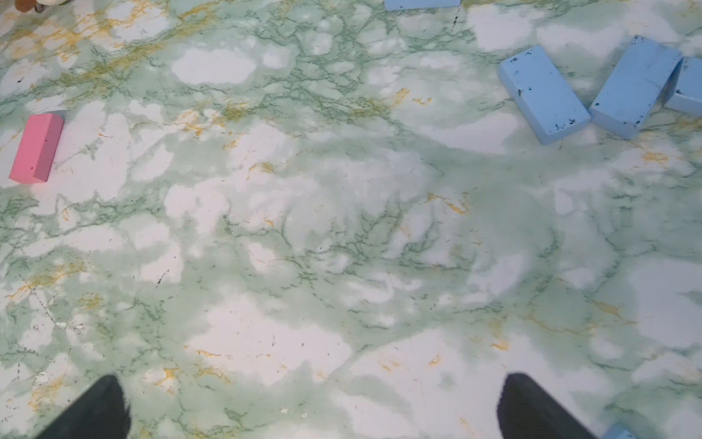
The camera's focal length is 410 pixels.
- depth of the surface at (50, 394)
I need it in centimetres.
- 29.0 cm, roughly.
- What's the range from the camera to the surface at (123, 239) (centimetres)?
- Somewhere near 31.4 cm.
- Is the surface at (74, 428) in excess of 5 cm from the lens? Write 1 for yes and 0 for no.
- 1
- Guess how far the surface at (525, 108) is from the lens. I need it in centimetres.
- Roughly 29.1 cm.
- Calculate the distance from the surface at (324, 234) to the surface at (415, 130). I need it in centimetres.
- Close to 9.7 cm.
